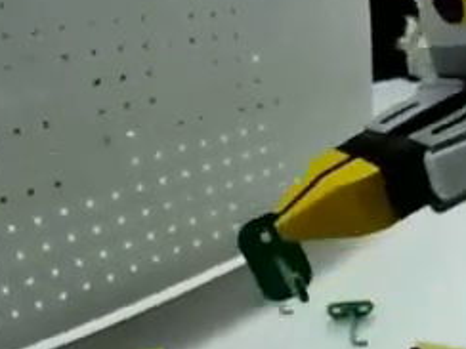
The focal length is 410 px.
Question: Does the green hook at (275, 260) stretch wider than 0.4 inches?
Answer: Yep

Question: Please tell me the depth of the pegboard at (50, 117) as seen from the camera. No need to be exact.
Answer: Around 12 inches

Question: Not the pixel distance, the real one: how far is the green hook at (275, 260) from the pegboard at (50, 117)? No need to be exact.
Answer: Around 9 inches

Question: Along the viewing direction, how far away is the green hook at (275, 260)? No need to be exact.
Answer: Around 7 inches

